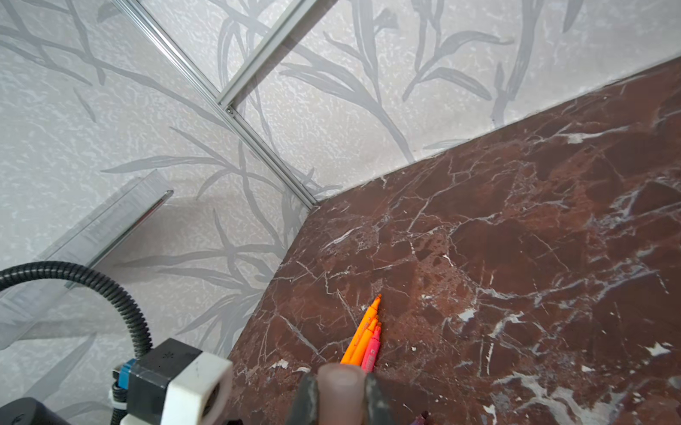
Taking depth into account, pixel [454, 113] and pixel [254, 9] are 474 millimeters apart.
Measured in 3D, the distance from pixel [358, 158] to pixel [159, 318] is 605 millimeters.
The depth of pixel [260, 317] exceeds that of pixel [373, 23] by 122 millimeters.
